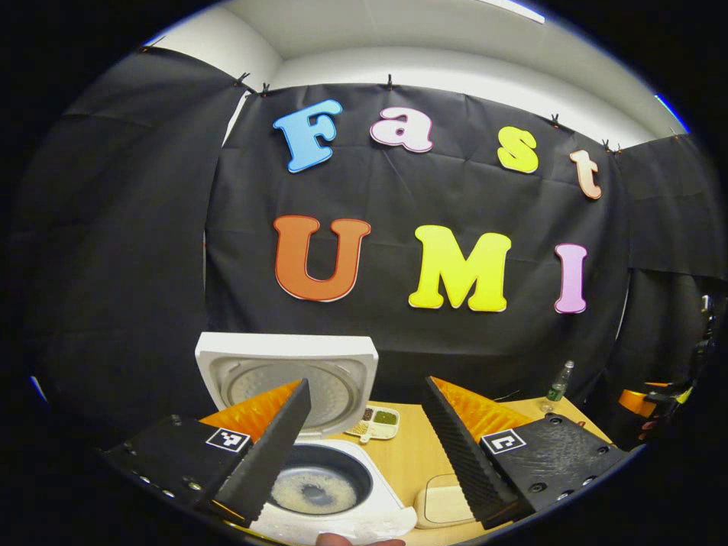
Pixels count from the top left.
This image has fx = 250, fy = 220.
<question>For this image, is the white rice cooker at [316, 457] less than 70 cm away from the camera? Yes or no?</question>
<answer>yes</answer>
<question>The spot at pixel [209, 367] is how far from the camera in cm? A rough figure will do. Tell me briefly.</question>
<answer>22 cm, roughly.</answer>
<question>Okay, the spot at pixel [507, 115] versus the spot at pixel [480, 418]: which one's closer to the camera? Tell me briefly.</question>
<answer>Looks like the spot at pixel [480, 418].</answer>
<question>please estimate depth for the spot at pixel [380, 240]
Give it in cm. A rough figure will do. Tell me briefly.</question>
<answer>The camera is 77 cm from the spot at pixel [380, 240].</answer>
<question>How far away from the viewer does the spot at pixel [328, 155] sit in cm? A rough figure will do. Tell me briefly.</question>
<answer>Estimated at 75 cm.</answer>
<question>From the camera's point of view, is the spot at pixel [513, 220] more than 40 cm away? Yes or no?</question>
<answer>yes</answer>
